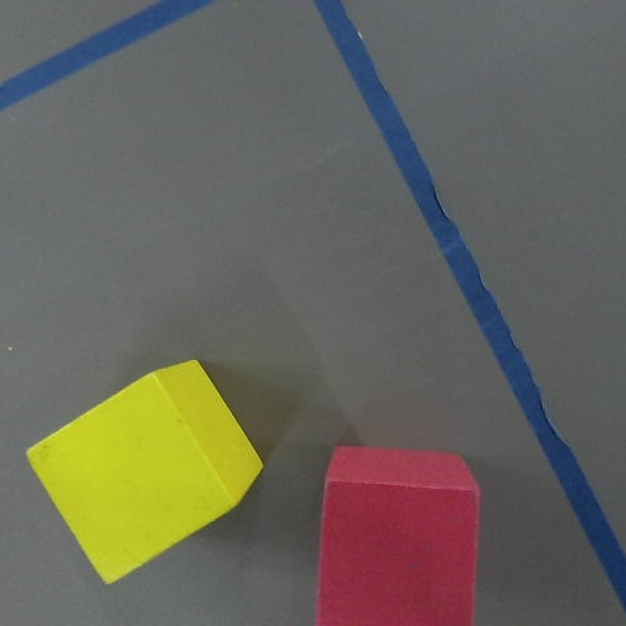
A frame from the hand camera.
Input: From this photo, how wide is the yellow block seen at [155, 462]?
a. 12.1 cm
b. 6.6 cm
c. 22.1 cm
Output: b
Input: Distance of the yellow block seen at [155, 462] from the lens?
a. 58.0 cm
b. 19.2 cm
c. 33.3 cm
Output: b
